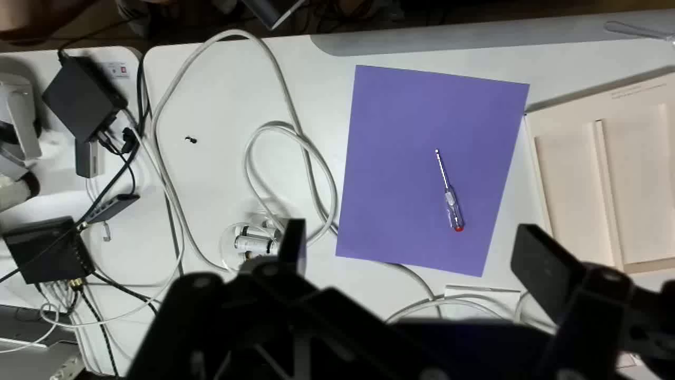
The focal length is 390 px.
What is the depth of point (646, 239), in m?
0.589
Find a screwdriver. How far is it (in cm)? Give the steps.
Pixel: (451, 198)
Endpoints: (435, 150), (459, 231)
Span in the image = sqrt((459 - 435)^2 + (231 - 150)^2) = 84 px
Actual span: about 14.3 cm
Distance = focal length * actual span / span in the image = 390 * 14.3 / 84 = 66.4 cm
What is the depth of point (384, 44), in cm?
58.7
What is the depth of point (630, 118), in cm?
54.3
